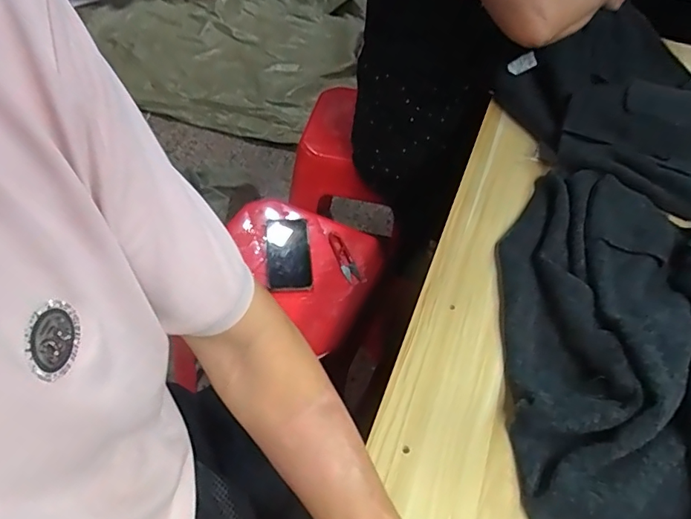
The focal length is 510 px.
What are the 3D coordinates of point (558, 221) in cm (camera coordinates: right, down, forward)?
(27.5, -4.9, 65.4)

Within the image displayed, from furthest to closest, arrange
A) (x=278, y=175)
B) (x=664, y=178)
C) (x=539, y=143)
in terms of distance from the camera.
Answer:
(x=278, y=175) → (x=539, y=143) → (x=664, y=178)

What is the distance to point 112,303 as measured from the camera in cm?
27.9

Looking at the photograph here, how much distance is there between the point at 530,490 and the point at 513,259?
27.1 cm

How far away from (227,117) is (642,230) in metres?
1.574

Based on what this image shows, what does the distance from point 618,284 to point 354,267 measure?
430mm

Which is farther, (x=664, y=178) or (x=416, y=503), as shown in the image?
(x=664, y=178)

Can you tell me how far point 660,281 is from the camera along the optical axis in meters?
0.585

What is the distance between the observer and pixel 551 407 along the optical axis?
0.468 metres

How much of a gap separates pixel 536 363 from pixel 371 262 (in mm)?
437

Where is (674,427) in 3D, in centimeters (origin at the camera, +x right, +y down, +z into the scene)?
(30.6, 15.6, 47.1)

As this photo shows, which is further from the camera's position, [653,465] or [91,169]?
[653,465]

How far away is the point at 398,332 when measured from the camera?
4.318ft

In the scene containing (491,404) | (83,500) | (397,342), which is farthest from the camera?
(397,342)

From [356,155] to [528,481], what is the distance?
751 mm

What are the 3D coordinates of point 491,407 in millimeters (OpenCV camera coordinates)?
(148, 149, 513)

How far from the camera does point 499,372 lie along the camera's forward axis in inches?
21.00

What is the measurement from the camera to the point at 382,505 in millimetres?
375

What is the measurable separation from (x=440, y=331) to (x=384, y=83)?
0.526m

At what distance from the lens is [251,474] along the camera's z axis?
50.3 centimetres

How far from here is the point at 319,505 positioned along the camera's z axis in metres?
0.368

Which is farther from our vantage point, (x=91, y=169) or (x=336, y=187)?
(x=336, y=187)

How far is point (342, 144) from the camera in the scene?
3.616 ft
